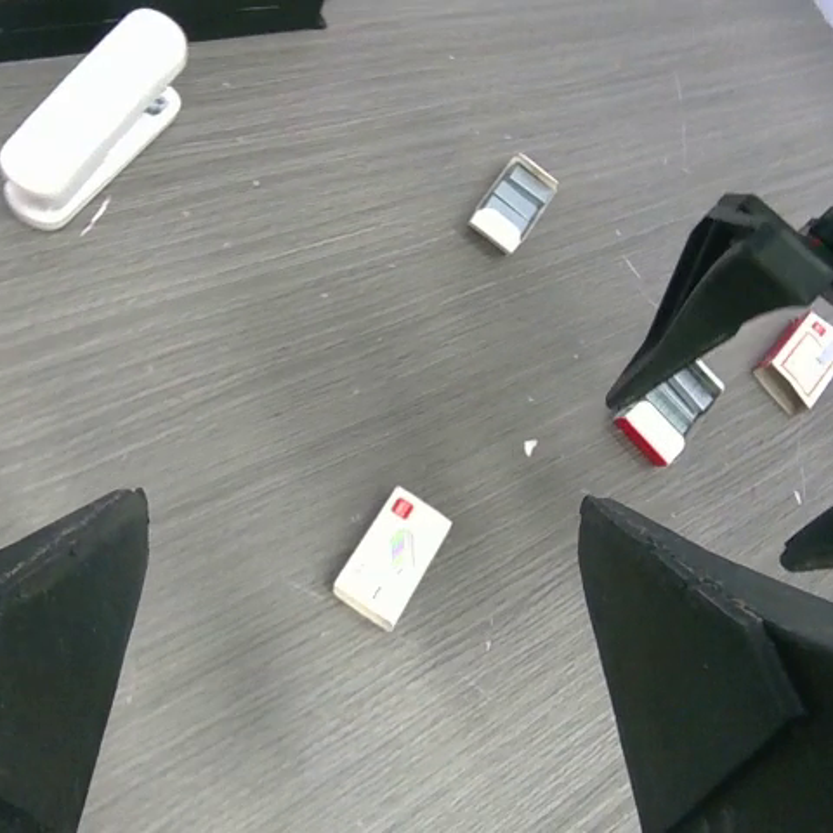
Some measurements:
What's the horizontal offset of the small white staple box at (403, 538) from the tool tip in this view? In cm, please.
1.5 cm right
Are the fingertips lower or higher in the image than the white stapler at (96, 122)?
lower
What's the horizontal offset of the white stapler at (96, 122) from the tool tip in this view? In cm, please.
11.5 cm left
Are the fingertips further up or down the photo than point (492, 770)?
up
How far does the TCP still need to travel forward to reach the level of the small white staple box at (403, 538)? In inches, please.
3.5 in
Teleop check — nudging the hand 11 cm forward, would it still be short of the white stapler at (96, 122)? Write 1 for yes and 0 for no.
1
